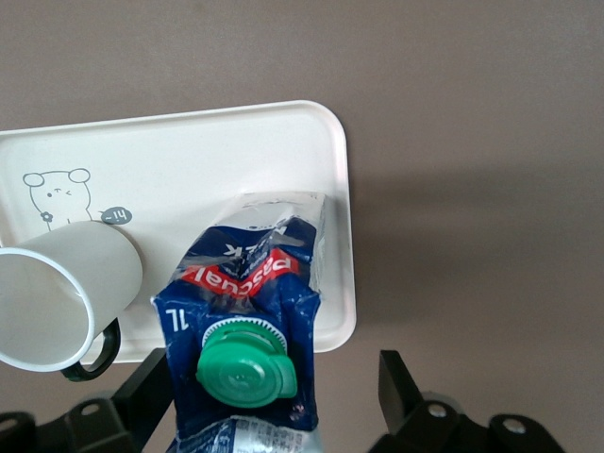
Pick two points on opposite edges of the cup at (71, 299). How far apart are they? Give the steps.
Physical span ≈ 12.3 cm
Edge pixels: (71, 224), (71, 379)
Span in the image = 379 − 224 = 155 px
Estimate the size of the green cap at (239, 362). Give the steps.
Physical span ≈ 3.3 cm
Edge pixels: (198, 362), (292, 362)
Span in the image = 292 − 198 = 94 px
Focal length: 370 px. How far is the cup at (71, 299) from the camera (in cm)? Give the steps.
Distance from the camera = focal length × physical span ÷ span in the image = 370 × 12.3 ÷ 155 = 29.4 cm
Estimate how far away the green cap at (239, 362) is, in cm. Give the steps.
Distance from the camera = focal length × physical span ÷ span in the image = 370 × 3.3 ÷ 94 = 13.0 cm
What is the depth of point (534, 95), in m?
0.278
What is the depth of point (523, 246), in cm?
31.2
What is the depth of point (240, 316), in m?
0.130
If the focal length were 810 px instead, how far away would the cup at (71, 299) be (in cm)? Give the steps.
Distance from the camera = focal length × physical span ÷ span in the image = 810 × 12.3 ÷ 155 = 64.3 cm
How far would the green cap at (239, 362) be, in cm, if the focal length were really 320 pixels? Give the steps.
Distance from the camera = focal length × physical span ÷ span in the image = 320 × 3.3 ÷ 94 = 11.2 cm
